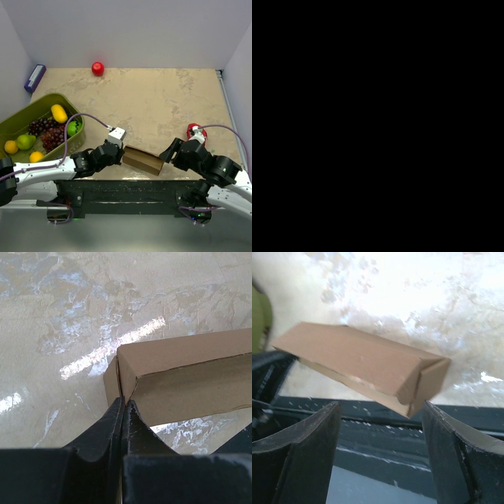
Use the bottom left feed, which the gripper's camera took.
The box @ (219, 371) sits 3 in from the gripper's fingertips.
